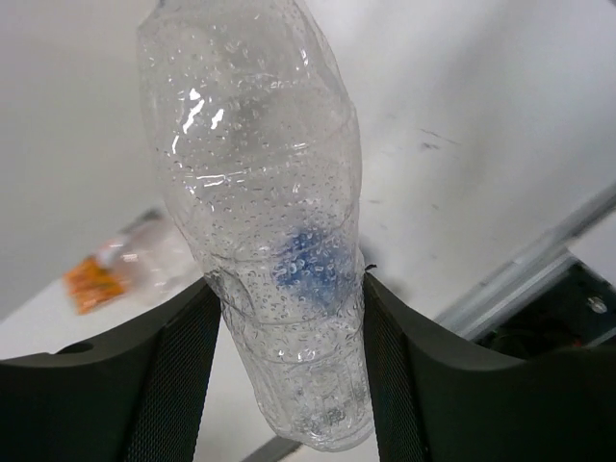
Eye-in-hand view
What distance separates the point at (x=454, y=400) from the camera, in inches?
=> The camera is 2.0 in from the point at (x=454, y=400).
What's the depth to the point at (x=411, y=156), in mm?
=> About 331 mm from the camera.
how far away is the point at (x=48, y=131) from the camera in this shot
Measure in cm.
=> That's 43.1 cm.
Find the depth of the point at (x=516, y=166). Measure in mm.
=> 309 mm from the camera.
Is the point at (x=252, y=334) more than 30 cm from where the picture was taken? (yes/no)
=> No.
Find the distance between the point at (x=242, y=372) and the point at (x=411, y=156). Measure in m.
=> Somewhere around 0.359 m.
